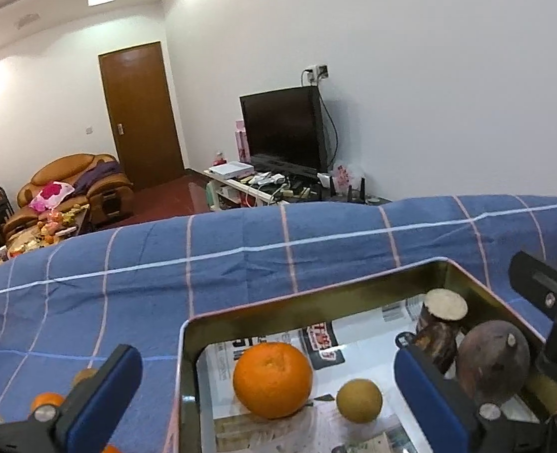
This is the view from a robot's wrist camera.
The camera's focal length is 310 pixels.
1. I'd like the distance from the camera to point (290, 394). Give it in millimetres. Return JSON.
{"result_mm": 146}
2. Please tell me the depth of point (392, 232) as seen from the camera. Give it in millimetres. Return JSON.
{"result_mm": 253}
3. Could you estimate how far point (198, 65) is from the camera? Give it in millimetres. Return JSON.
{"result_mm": 2863}
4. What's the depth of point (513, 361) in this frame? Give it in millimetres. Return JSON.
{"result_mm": 113}
